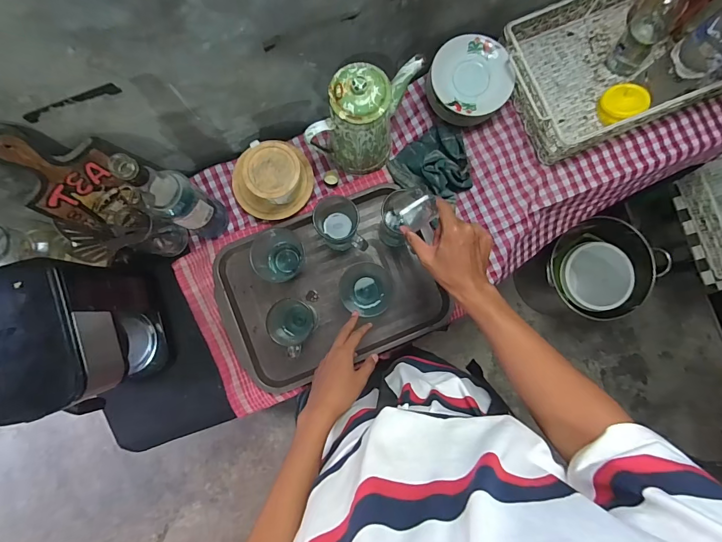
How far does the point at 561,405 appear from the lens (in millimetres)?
377

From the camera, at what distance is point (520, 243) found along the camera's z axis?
74.6cm

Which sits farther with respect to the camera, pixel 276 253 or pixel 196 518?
pixel 196 518

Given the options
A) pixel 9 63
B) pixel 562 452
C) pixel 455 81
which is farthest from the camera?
pixel 455 81

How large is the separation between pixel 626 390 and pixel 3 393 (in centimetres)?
182.0

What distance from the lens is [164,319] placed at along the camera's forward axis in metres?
0.714

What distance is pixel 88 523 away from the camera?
1.339m

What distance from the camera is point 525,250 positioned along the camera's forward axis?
772 mm

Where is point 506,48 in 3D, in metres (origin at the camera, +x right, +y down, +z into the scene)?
(0.268, -0.409, 0.671)

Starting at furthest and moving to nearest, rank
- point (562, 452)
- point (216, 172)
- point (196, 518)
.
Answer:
1. point (196, 518)
2. point (216, 172)
3. point (562, 452)

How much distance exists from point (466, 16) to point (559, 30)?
0.786 ft

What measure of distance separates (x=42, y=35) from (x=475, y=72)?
626 mm

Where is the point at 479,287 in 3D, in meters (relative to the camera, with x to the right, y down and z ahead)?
(0.155, 0.021, 0.477)

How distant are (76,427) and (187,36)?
1.548m

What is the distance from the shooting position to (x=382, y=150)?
2.242 ft

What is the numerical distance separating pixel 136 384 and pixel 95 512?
107.3cm

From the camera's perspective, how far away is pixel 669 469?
0.292m

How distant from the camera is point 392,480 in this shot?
28.6 cm

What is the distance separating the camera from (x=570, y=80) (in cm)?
73.1

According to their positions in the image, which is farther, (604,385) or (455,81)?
(604,385)

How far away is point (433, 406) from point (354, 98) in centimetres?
44.9

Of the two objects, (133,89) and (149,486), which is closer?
(133,89)

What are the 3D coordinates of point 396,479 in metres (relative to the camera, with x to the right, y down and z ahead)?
(0.028, 0.165, 0.288)
